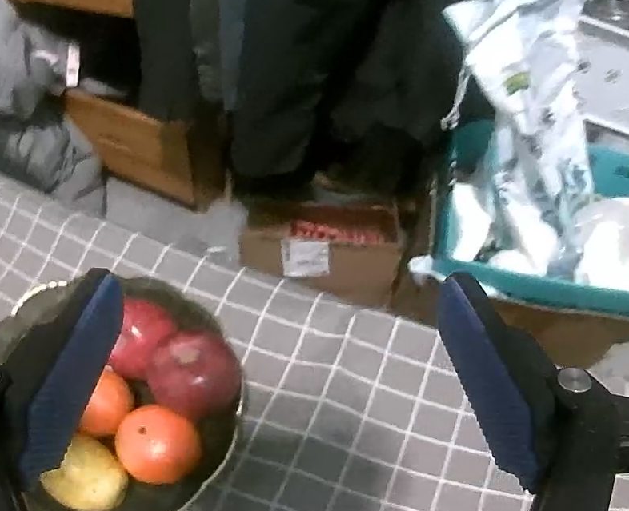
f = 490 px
Can you measure the surface at (106, 239) to the surface at (168, 385)? It comes to 21.8 cm.
Tell me how far it is between the surface at (568, 34) and the surface at (105, 465). Looks like 67.3 cm.
Distance between the surface at (461, 37) and the surface at (222, 112) please approx 37.8 cm
depth from camera for the surface at (220, 413) The camera is 35.2 cm from the surface at (220, 413).
